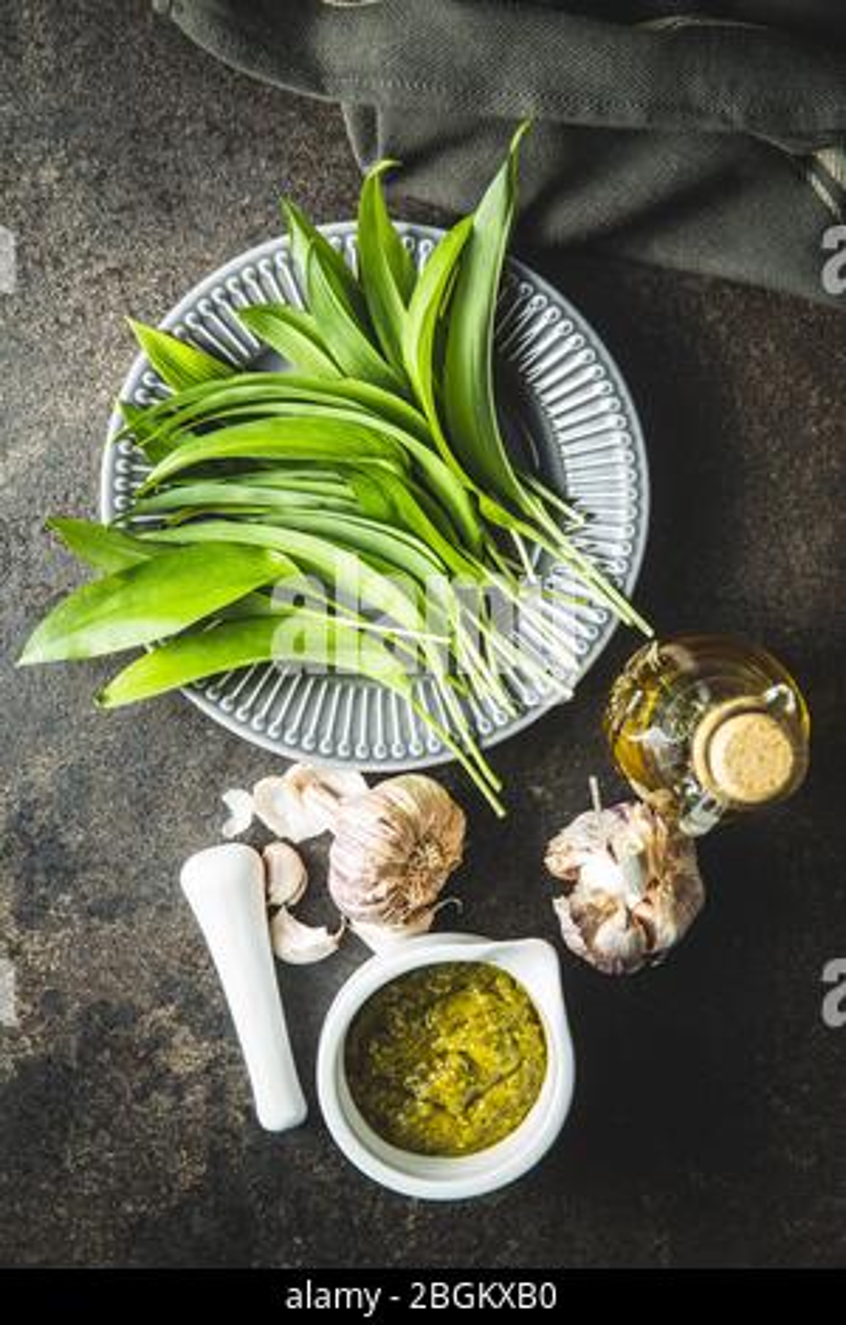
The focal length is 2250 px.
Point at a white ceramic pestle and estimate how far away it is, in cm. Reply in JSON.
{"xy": [246, 974], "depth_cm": 91.6}
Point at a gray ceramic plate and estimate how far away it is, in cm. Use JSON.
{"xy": [548, 432], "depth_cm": 91.1}
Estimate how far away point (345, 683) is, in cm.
91.0
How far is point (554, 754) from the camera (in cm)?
93.9
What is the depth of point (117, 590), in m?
0.866
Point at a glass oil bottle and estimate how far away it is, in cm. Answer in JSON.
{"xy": [709, 728], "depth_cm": 82.4}
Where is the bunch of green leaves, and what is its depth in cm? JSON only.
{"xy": [339, 491], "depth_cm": 87.1}
